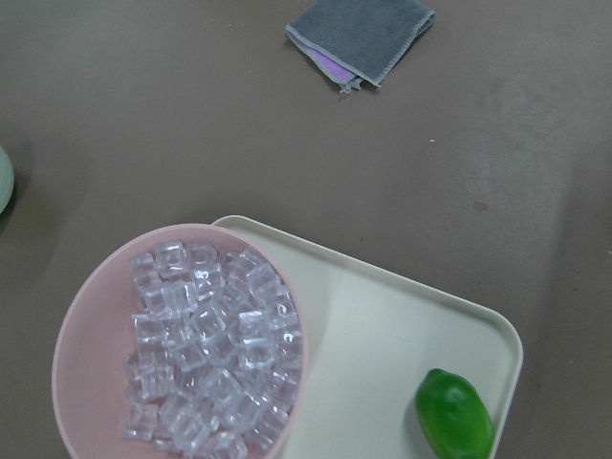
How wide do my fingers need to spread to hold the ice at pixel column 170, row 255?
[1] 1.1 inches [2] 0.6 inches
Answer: [1] 1.1 inches
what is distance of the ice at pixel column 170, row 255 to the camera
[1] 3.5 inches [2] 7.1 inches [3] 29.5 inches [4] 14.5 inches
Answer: [4] 14.5 inches
